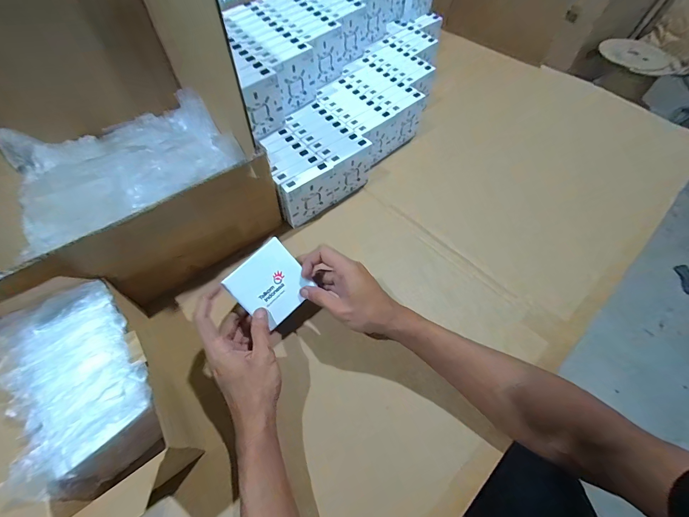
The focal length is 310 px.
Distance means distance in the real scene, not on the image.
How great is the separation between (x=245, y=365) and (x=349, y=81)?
54.1 cm

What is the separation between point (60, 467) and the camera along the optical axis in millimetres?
267

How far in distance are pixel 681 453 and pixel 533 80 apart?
82.3 cm

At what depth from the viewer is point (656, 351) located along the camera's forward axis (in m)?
1.139

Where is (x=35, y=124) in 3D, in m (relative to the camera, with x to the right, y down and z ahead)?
(-0.458, -0.199, 0.466)

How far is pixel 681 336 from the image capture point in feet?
3.803

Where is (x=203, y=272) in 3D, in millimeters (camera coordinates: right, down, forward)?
(-211, 21, 471)

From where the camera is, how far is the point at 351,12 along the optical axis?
22.35 inches

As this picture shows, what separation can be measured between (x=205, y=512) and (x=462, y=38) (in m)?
1.121

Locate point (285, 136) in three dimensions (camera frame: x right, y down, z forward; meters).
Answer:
(-0.098, -0.201, 0.519)

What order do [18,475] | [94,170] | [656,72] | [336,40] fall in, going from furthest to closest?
[656,72], [336,40], [94,170], [18,475]

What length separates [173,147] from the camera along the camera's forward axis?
1.441 feet

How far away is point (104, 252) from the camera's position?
1.210 feet

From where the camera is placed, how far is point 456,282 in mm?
480

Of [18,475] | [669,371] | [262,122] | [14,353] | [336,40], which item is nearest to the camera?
[18,475]

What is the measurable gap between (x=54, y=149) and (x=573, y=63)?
2.315 meters

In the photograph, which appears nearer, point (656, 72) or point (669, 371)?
point (669, 371)

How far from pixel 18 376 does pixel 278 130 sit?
0.442 metres

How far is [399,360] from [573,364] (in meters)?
1.154

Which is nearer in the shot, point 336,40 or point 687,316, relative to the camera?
point 336,40

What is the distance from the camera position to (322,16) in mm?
550

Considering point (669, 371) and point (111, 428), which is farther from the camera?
point (669, 371)

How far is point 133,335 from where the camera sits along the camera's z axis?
325mm
